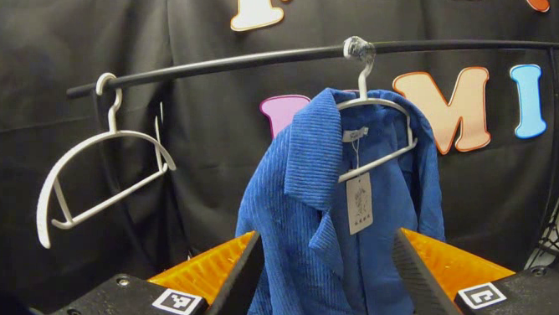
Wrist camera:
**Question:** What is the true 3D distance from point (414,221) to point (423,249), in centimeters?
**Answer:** They're about 31.2 cm apart.

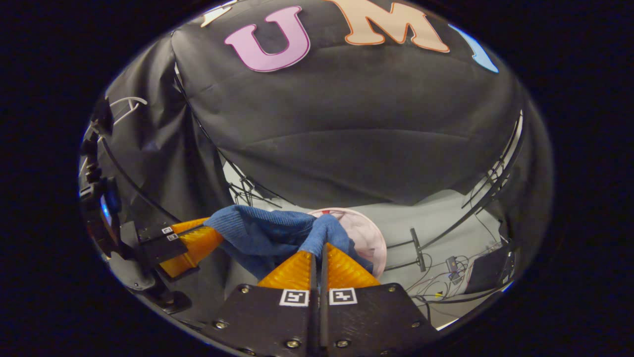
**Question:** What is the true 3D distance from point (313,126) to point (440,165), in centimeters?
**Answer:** They're about 59.0 cm apart.

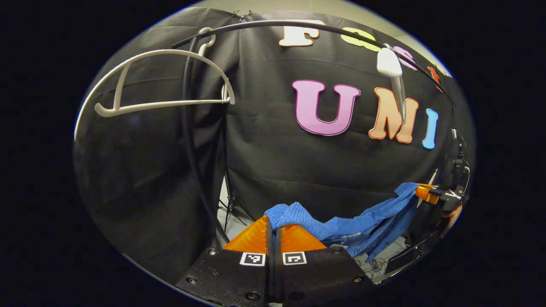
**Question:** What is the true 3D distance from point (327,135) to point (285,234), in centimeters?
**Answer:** They're about 56.2 cm apart.

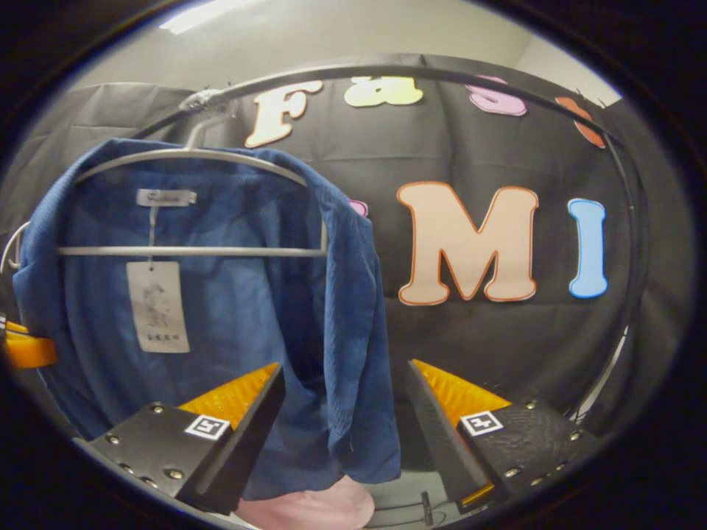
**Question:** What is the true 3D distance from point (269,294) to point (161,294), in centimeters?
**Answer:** They're about 9.9 cm apart.

